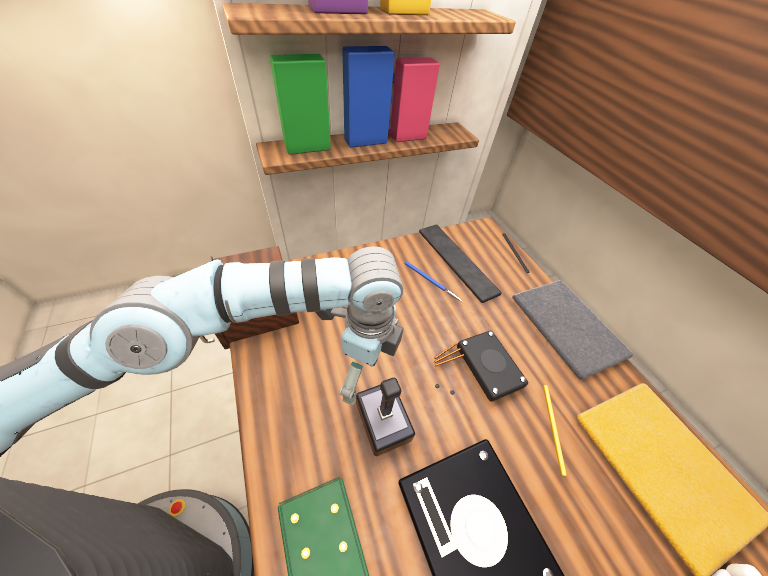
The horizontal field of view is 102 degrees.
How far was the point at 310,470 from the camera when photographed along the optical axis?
689mm

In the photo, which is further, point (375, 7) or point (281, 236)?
point (281, 236)

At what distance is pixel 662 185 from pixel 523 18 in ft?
3.03

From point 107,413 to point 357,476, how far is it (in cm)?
142.1

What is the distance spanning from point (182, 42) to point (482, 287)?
1479 millimetres

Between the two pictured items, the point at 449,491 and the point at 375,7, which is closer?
the point at 449,491

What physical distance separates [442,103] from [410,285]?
39.52 inches

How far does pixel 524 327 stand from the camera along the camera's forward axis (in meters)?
0.98

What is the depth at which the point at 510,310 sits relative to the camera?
1023 mm

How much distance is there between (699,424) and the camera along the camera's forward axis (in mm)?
1597

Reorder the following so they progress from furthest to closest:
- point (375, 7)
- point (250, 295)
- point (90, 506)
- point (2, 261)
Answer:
point (2, 261) > point (375, 7) > point (90, 506) > point (250, 295)

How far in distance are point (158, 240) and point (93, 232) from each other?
0.27 m

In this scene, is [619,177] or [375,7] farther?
[619,177]

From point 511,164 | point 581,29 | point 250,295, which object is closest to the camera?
point 250,295

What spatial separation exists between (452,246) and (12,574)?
120.4cm

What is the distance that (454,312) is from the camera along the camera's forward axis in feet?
3.28

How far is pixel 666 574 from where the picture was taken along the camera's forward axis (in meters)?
0.62

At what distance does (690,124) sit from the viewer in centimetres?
109.2

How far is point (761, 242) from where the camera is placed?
1.00 meters

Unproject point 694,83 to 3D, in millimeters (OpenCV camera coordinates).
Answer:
(1062, -699, 1057)

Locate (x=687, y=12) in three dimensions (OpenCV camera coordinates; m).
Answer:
(1.012, -0.919, 1.031)

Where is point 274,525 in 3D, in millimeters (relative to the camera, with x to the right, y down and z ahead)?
(-221, 479, 623)

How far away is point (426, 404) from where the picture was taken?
31.61 inches
